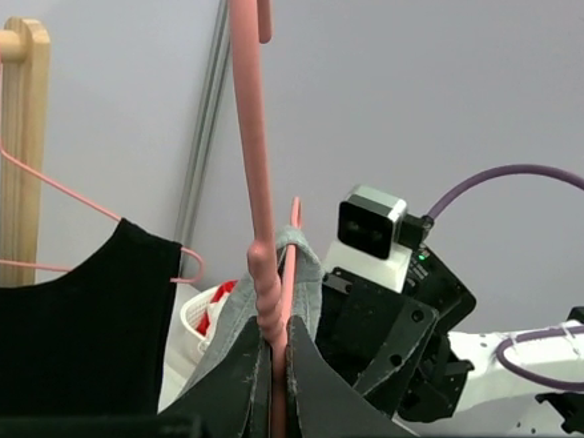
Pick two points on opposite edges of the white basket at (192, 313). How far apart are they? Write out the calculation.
Real size: about 12.7 cm
Edge pixels: (187, 357), (200, 293)
Size in the image = sqrt((200 - 187)^2 + (357 - 293)^2) = 65 px
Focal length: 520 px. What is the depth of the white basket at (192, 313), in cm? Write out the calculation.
Depth = focal length * real size / size in the image = 520 * 12.7 / 65 = 101.6 cm
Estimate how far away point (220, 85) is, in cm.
105.3
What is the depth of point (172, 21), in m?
0.900
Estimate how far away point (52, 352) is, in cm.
52.9
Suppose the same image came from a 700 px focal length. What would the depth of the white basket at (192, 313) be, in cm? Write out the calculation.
Depth = focal length * real size / size in the image = 700 * 12.7 / 65 = 136.8 cm
